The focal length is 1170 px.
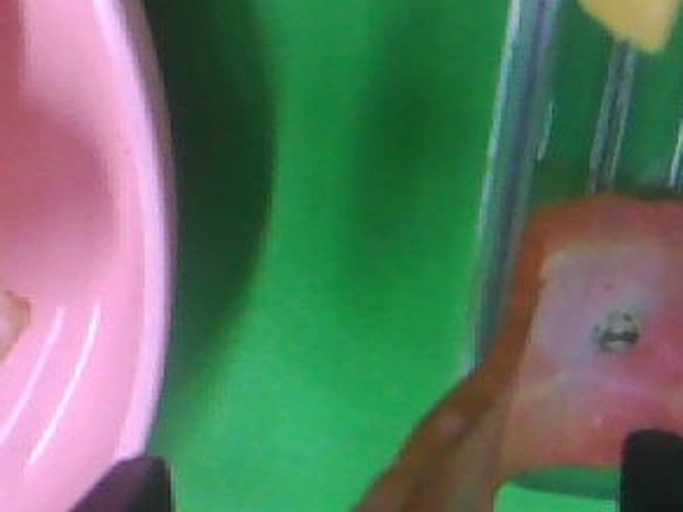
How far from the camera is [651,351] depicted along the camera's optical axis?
17.3 centimetres

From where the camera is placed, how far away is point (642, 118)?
6.54 inches

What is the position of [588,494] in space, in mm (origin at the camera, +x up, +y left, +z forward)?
(-39, -40, 190)

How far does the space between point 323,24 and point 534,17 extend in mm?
30

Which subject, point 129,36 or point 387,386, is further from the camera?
point 387,386

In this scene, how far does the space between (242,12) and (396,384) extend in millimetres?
64

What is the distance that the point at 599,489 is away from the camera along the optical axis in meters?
0.19

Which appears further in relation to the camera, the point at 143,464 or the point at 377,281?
the point at 377,281

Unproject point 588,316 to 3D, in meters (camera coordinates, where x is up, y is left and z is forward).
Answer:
(-0.009, -0.037, 0.173)

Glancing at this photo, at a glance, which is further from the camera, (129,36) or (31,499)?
(31,499)

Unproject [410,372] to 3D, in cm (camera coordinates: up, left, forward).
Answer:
(-1.9, -1.1, 18.6)

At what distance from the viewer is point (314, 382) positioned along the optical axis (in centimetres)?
18.9

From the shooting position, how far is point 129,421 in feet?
0.52

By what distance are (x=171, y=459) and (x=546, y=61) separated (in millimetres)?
91

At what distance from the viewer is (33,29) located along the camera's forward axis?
0.535 feet

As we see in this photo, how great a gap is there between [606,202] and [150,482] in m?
0.09

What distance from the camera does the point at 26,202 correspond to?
174 mm

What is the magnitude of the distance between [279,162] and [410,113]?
2.1cm

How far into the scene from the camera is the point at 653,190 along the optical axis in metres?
0.17

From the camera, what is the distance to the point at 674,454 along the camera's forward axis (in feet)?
0.37

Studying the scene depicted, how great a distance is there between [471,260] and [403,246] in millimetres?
11
